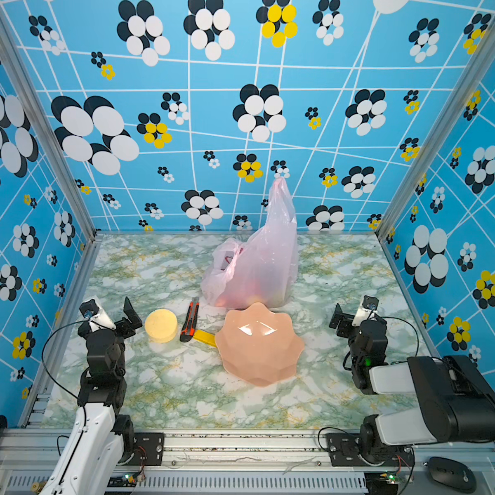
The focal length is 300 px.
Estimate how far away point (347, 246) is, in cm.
118.9
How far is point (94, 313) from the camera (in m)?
0.675
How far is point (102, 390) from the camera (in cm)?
60.9
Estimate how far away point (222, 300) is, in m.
0.960
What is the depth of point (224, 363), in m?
0.864
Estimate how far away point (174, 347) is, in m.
0.929
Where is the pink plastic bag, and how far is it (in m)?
(258, 269), 0.901 m
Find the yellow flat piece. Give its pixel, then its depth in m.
(202, 336), 0.938 m
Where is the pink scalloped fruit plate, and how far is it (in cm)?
(257, 345), 92.7 cm
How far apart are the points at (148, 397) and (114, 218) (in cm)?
70.8
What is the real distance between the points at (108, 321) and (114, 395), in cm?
17.2
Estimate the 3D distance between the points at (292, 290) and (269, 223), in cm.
30.8
